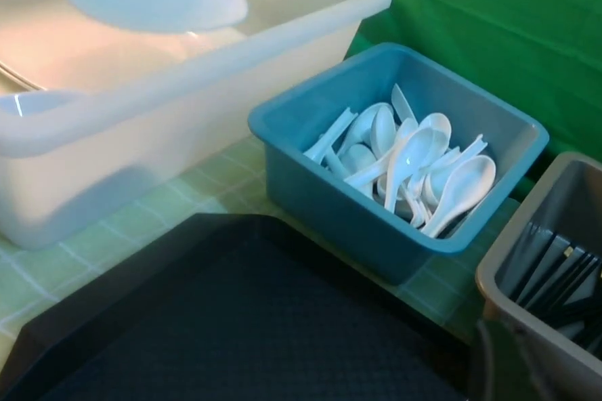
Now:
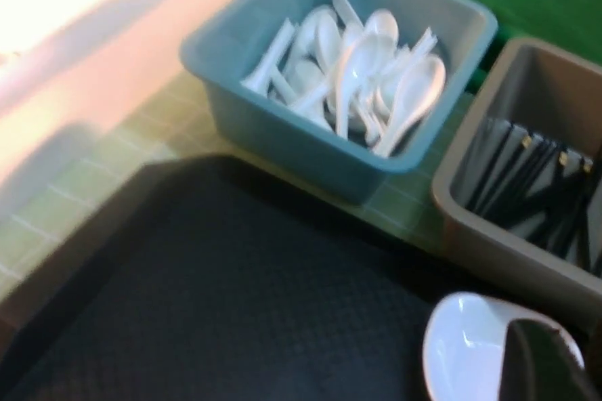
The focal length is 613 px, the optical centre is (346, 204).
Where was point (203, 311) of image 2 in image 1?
[229, 362]
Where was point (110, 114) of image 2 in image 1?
[172, 164]
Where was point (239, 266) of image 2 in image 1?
[271, 324]
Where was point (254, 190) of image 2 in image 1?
[295, 255]
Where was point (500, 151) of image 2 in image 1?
[541, 256]
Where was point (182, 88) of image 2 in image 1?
[240, 154]
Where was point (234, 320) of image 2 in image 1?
[259, 376]
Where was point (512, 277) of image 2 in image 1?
[549, 377]
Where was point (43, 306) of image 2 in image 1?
[75, 329]
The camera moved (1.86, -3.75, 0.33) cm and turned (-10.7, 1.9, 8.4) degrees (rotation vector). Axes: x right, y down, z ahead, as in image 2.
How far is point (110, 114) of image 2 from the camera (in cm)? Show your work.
Same point in image 1: (172, 164)
Lens distortion: small
Corrected for the turn = (172, 164) rotated by (10.7, -1.9, -8.4) degrees = (132, 74)
Disparity in y = 74 - 114 = -40 px
Pixels from centre = 74 - 204 = -130 px
Depth = (focal length * move down - pixels from centre * move ahead) / disparity = (613 * (-3.75) - (-130) * 0.33) / (-40) = (-2298.75 - (-42.9)) / (-40) = -2255.85 / (-40) = 56.4 cm
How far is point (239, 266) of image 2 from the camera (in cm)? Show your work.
Same point in image 1: (271, 324)
Lens distortion: small
Corrected for the turn = (271, 324) rotated by (10.7, -1.9, -8.4) degrees = (262, 220)
Disparity in y = 220 - 266 = -46 px
Pixels from centre = 220 - 204 = 16 px
Depth = (focal length * move down - pixels from centre * move ahead) / disparity = (613 * (-3.75) - 16 * 0.33) / (-46) = (-2298.75 - 5.28) / (-46) = -2304.03 / (-46) = 50.1 cm
